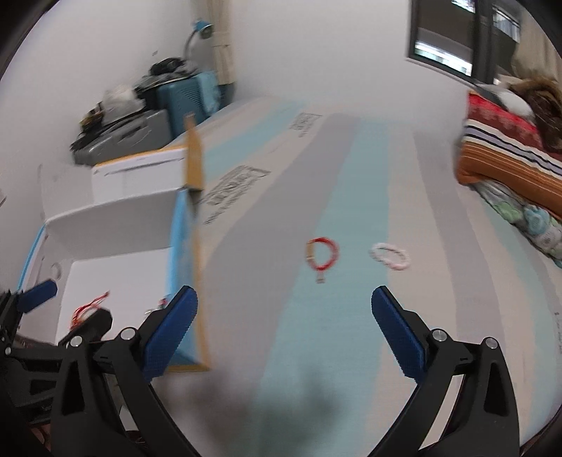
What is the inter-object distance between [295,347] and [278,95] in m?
1.237

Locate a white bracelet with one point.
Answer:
(390,257)

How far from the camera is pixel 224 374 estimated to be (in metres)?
0.221

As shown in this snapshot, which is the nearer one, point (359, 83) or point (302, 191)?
point (302, 191)

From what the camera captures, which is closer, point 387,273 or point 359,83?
point 387,273

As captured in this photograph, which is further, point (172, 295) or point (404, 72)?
point (404, 72)

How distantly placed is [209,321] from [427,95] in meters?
1.287

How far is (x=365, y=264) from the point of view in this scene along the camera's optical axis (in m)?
0.362

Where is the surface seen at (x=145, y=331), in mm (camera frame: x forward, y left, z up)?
(65, 56, -40)

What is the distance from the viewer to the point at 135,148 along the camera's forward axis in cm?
67.9

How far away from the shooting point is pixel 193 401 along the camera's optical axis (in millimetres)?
186

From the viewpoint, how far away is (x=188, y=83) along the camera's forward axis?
811mm

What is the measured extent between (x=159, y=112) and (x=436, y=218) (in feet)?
3.679

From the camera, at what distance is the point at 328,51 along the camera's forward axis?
830mm

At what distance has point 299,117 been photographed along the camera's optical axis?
3.080 feet

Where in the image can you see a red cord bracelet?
(322,258)

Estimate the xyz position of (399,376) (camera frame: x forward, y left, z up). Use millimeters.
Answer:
(214, -152, -199)

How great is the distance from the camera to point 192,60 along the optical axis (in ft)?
3.075

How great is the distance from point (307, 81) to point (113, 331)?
4.181 ft
